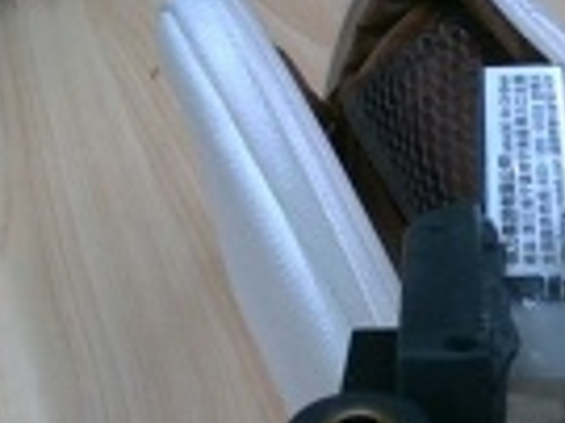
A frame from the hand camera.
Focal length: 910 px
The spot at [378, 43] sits 243 millimeters from the camera.
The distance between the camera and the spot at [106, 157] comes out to 310 millimeters.
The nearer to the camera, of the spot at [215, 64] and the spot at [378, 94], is the spot at [215, 64].
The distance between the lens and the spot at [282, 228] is 163 millimeters.
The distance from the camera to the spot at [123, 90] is 330 millimeters.
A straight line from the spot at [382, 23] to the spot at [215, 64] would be 71 millimeters long.
